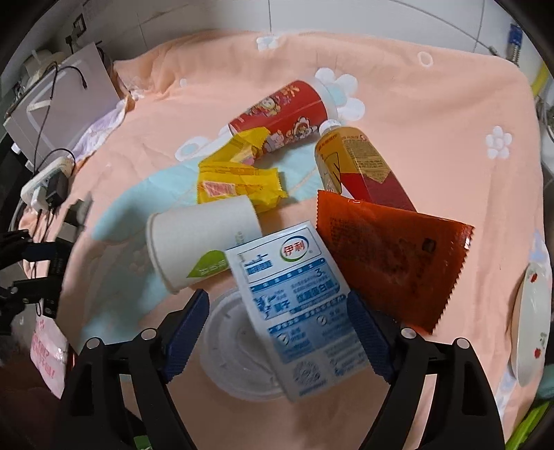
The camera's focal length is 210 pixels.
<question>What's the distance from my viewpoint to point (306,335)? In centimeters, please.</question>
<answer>about 11.4 cm</answer>
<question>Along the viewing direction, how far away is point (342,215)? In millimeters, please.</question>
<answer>about 131 mm</answer>
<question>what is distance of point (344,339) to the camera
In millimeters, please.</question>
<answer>about 111 mm</answer>
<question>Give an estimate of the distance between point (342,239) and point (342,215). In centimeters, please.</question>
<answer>about 1.5 cm</answer>
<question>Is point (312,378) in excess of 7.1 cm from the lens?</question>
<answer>yes</answer>
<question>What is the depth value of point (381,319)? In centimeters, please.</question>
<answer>about 7.9 cm</answer>
